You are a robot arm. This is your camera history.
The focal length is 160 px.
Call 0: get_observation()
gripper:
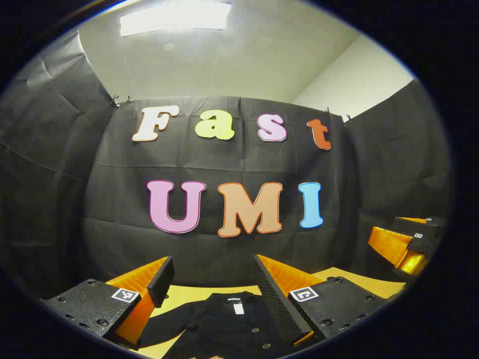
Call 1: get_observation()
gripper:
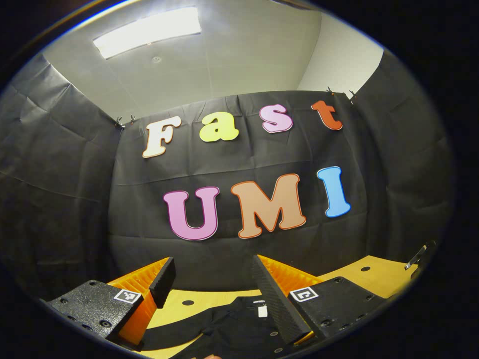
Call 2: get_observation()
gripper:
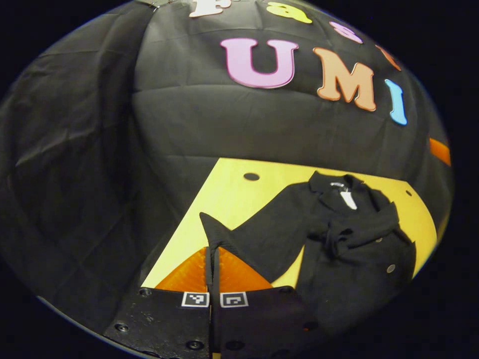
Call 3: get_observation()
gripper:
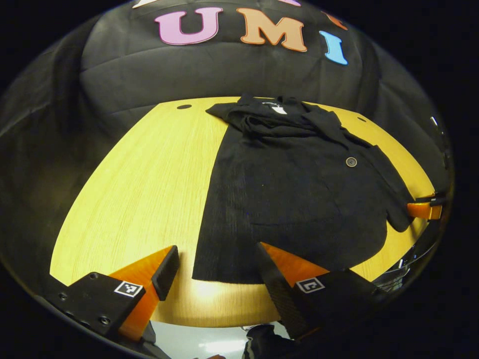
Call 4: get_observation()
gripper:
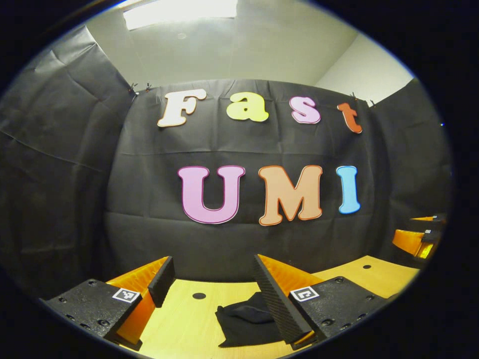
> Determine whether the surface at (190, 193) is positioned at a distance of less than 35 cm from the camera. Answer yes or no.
No
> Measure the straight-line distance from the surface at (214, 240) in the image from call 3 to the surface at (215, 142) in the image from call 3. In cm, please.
19.2 cm
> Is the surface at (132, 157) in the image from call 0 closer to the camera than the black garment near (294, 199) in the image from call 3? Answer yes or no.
No
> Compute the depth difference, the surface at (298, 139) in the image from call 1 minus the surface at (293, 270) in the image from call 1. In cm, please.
68.1 cm
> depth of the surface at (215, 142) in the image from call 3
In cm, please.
26.8 cm
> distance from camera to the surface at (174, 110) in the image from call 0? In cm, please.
88.2 cm
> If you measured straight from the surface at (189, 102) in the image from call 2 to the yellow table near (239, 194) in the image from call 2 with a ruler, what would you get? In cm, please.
46.6 cm
